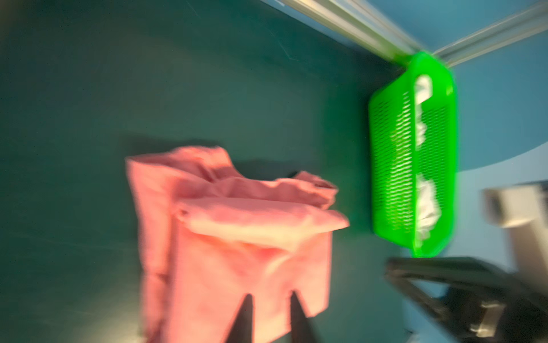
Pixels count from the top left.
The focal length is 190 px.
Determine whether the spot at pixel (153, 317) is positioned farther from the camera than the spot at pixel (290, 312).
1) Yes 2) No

1) Yes

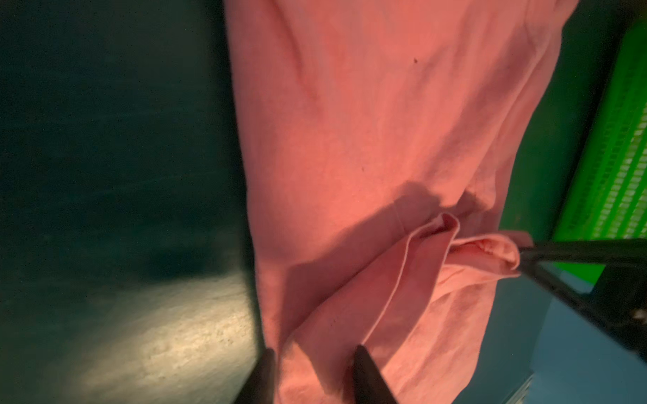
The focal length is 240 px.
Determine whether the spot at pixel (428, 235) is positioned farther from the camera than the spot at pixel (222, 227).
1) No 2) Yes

2) Yes

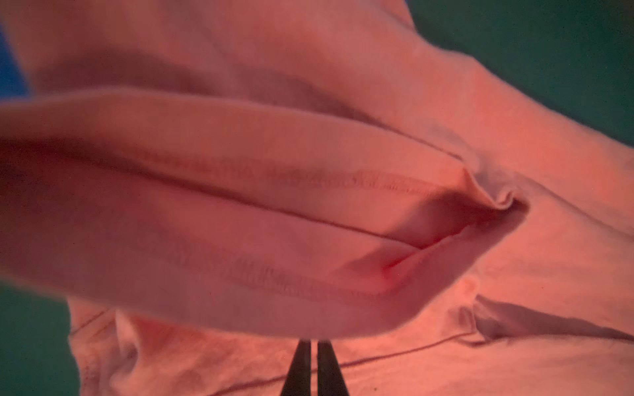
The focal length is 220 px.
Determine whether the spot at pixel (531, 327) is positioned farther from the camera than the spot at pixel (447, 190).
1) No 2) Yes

2) Yes

